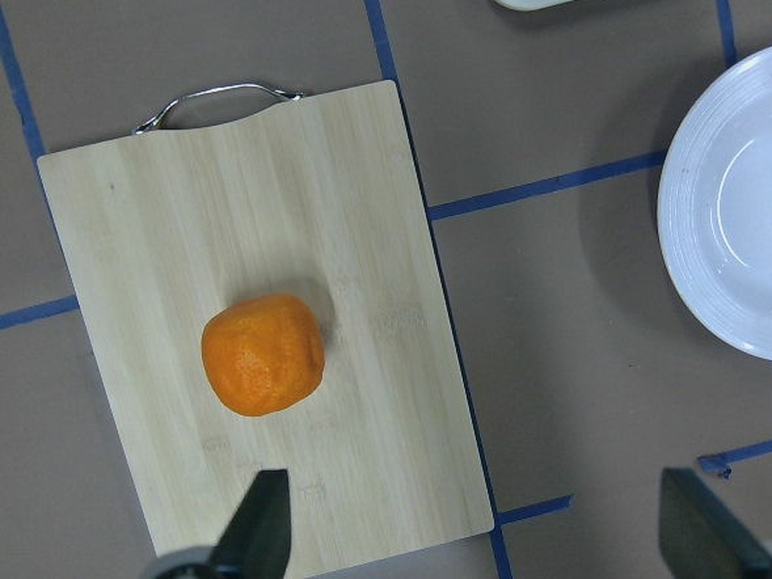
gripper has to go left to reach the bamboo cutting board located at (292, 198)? yes
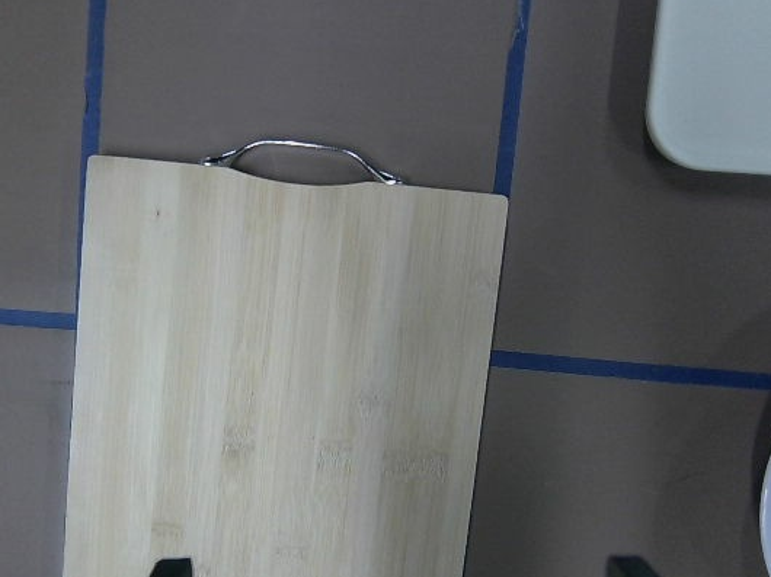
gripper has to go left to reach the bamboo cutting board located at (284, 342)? yes
